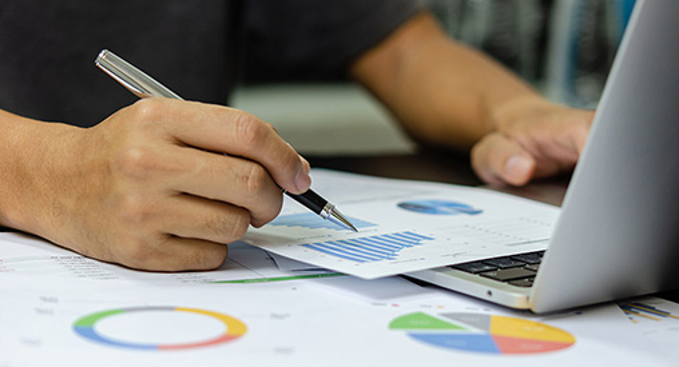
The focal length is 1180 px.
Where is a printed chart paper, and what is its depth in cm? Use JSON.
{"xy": [404, 226], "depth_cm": 66.1}
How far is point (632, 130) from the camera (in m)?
0.521
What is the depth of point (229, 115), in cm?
57.3
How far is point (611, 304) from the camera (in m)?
0.568
